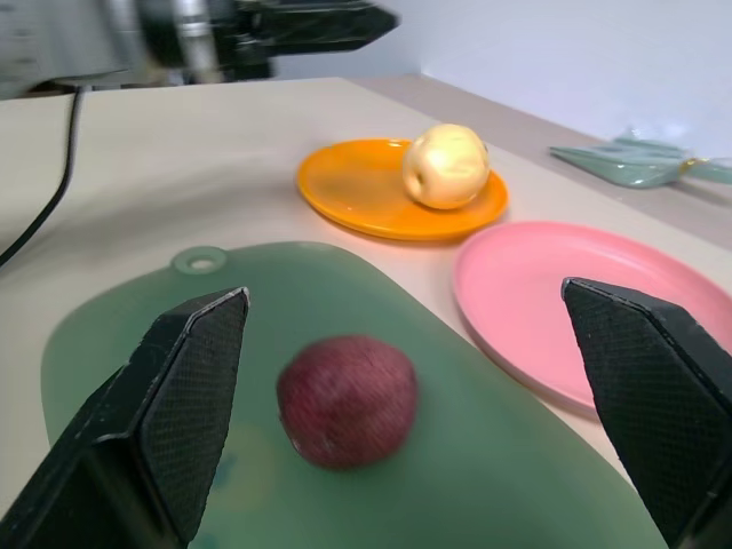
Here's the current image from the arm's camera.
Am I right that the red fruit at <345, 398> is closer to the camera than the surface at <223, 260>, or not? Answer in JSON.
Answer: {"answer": true}
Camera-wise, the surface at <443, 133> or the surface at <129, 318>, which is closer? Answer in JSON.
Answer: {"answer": "surface at <129, 318>"}
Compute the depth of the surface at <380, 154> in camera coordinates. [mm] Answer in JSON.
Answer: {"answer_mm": 498}
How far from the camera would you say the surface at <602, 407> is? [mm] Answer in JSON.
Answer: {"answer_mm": 86}
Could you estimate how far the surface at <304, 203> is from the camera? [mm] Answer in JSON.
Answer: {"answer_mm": 416}
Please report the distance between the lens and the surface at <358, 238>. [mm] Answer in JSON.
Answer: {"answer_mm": 371}
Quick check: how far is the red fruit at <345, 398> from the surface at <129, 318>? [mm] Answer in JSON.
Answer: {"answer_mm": 163}
